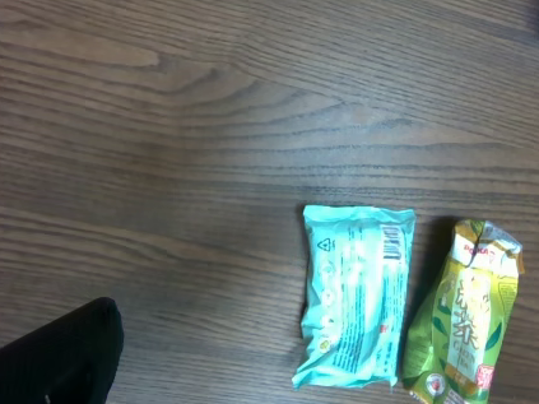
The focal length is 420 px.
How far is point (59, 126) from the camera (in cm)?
27.2
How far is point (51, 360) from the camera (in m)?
0.073
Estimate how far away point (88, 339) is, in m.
0.083
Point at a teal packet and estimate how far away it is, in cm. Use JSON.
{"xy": [359, 236], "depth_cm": 29.0}
